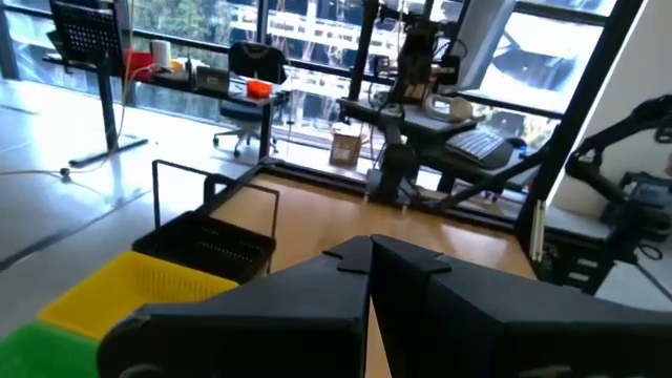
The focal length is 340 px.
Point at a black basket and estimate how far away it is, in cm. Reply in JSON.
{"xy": [196, 242], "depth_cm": 53.1}
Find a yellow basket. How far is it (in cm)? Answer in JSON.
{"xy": [139, 279], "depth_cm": 42.2}
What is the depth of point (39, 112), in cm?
290.0
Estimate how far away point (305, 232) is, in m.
0.701
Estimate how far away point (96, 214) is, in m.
1.878
